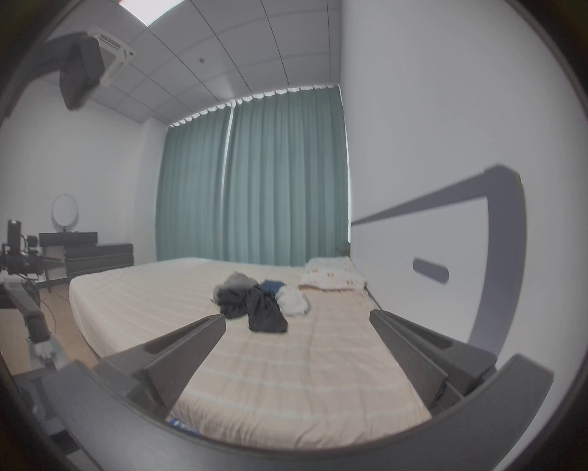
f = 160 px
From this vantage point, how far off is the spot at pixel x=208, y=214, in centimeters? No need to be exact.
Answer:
I'd estimate 218 cm.
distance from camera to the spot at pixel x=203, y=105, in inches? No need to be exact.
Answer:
About 80 in.
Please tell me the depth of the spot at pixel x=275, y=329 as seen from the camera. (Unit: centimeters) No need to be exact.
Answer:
About 52 cm from the camera.
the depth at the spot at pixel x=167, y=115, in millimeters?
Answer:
Roughly 2019 mm from the viewpoint.
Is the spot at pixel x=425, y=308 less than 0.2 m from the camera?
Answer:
no
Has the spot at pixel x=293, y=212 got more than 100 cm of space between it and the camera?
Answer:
yes
